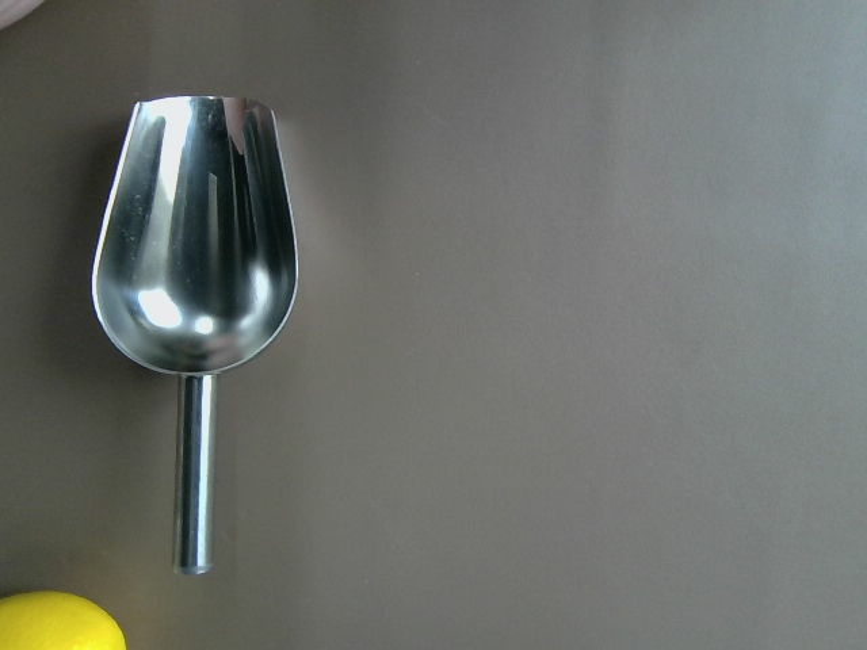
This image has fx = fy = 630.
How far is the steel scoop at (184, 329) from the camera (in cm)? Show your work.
True span ≈ 8.2 cm
Endpoints: (96, 308), (264, 348)
Span in the image = √((264 − 96)² + (348 − 308)²) = 173 px
Distance from the camera = focal length × true span / span in the image = 630 × 8.2 / 173 = 29.9 cm
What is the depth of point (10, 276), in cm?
33.9
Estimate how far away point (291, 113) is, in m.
0.342
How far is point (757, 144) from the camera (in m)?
0.359
